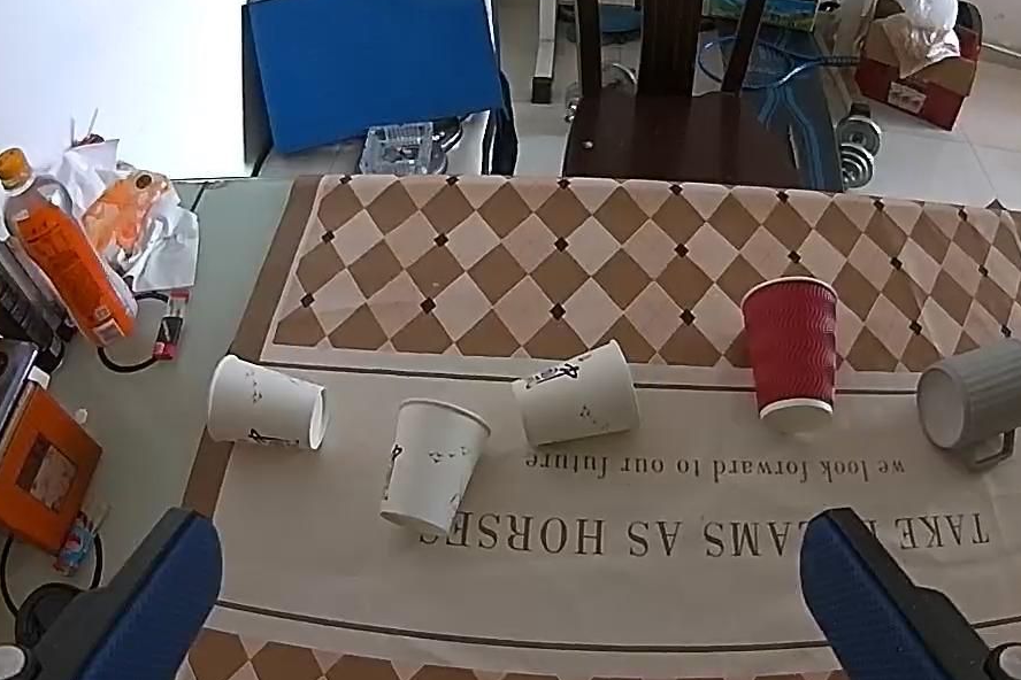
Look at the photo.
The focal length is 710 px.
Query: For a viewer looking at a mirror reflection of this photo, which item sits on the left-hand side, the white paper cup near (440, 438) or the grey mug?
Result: The grey mug
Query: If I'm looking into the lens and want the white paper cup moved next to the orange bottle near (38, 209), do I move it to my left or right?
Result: Right
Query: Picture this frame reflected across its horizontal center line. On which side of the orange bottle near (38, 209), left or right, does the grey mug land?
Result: Right
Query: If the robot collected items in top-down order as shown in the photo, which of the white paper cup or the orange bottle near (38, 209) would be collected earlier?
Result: The orange bottle
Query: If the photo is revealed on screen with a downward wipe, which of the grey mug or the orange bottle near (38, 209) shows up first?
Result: The orange bottle
